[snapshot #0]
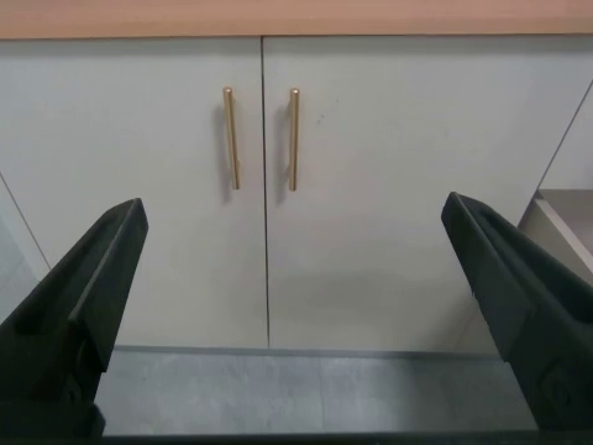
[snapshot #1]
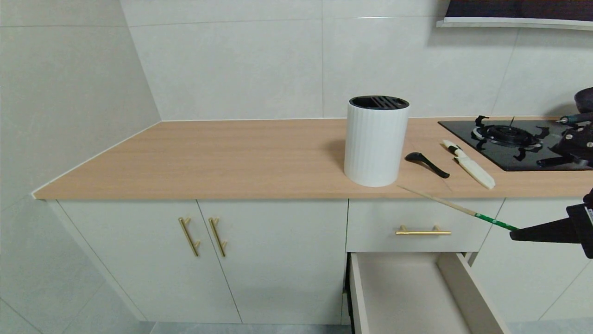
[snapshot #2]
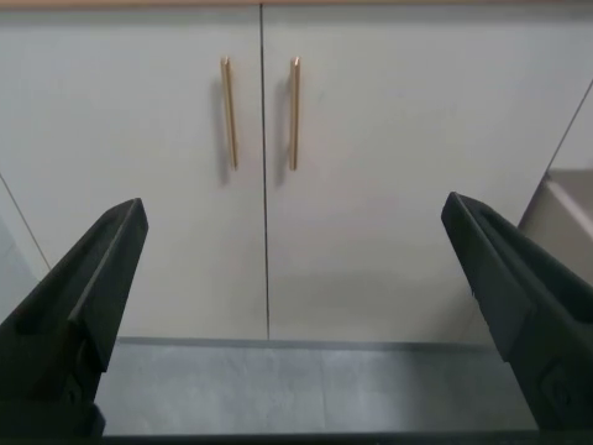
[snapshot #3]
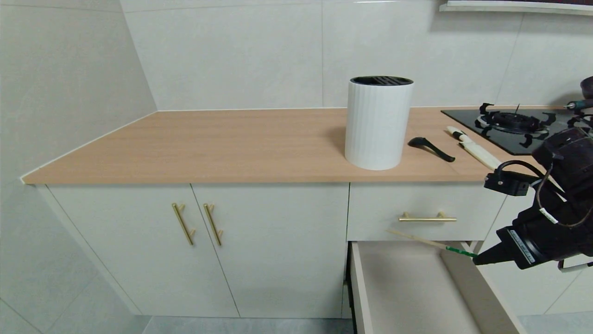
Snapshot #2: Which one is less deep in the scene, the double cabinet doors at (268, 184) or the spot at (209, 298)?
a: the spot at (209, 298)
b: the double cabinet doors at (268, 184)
b
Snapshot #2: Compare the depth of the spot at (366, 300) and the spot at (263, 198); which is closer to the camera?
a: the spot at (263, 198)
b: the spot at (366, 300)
a
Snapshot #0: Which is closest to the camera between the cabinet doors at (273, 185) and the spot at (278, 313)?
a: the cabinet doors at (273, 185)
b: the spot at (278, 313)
a
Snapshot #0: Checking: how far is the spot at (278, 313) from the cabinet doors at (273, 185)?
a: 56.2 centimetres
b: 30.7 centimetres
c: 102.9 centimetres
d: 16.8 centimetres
b
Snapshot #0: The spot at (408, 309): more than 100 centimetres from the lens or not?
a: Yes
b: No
b
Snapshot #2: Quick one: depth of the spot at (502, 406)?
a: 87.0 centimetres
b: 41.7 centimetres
a
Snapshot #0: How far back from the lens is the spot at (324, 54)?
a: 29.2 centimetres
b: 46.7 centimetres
b
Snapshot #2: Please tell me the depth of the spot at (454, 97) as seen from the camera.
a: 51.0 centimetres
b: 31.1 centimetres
a
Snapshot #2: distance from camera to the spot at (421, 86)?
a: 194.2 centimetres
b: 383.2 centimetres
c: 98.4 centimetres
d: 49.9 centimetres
d
